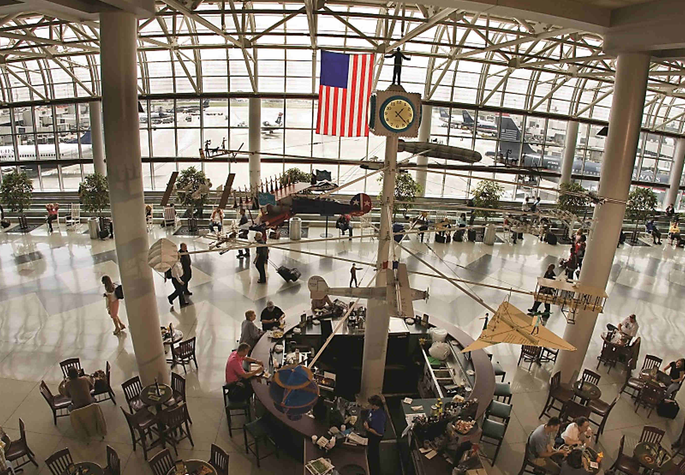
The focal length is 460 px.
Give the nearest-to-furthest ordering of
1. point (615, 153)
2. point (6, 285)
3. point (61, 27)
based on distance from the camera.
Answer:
point (615, 153) < point (6, 285) < point (61, 27)

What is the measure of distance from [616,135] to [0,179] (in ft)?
93.0

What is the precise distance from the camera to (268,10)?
52.5ft

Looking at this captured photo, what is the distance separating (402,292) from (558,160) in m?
23.3

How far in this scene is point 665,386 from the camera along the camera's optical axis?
929 cm

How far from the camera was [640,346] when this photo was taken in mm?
11398

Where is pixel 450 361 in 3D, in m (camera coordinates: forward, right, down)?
(9.41, 2.22, 2.56)

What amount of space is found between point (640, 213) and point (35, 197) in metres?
28.3

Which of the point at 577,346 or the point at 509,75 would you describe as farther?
the point at 509,75

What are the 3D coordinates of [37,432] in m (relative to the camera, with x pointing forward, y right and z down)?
(8.20, -5.41, 3.46)

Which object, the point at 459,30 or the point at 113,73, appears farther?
the point at 459,30

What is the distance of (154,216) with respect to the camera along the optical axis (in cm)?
2131

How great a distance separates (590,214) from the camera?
21997 millimetres

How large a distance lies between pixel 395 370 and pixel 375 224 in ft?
12.3

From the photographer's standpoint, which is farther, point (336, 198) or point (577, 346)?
point (336, 198)

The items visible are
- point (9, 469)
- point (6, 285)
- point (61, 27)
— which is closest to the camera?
point (9, 469)

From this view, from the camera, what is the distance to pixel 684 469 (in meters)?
6.90

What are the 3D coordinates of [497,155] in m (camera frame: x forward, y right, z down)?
(13.10, 4.43, -2.33)

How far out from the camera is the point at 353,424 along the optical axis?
7.39m

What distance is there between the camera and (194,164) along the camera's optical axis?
79.4ft

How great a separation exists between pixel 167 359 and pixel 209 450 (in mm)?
3027

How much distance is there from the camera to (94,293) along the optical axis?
1357cm

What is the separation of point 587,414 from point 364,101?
7900 millimetres
